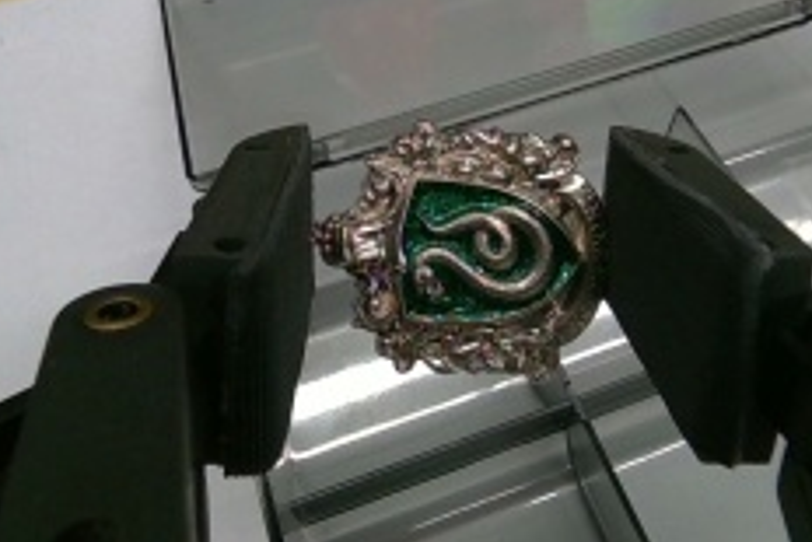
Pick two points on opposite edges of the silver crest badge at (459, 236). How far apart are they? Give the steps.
Real span ≈ 2.8 cm
Edges: (454, 369), (463, 135)
Apparent span = √((463 - 454)² + (369 - 135)²) = 234 px
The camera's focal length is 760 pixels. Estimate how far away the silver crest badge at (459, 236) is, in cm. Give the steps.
Distance from the camera = focal length × real span / apparent span = 760 × 2.8 / 234 = 9.1 cm
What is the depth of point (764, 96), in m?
0.213
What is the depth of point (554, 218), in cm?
8.9
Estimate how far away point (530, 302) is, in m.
0.089
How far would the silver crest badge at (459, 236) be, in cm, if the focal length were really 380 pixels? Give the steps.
Distance from the camera = focal length × real span / apparent span = 380 × 2.8 / 234 = 4.5 cm
